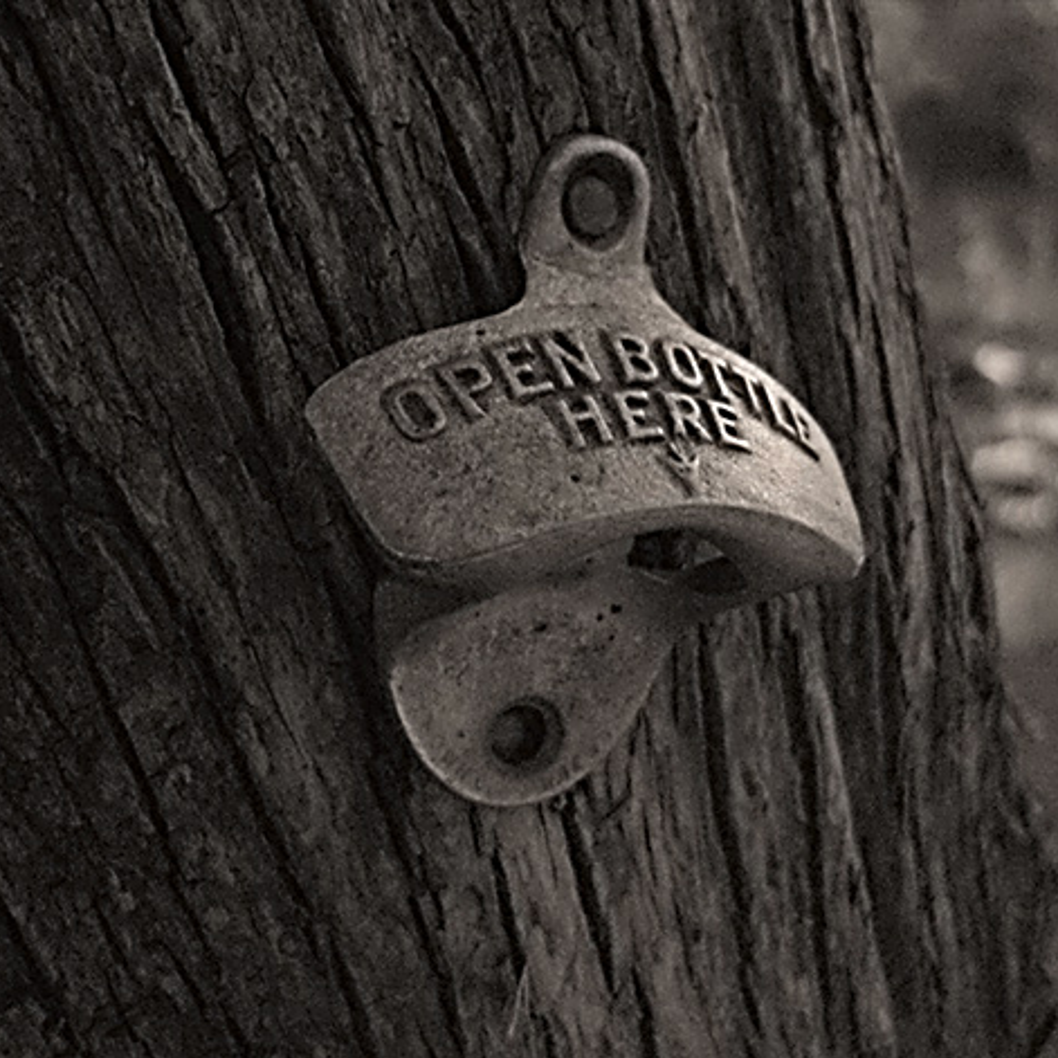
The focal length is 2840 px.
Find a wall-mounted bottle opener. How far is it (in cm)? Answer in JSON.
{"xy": [569, 495], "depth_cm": 32.1}
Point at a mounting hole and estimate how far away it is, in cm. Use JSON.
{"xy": [598, 201], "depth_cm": 35.2}
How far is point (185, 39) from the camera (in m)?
0.322
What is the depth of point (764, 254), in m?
0.385
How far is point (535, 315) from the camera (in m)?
0.338
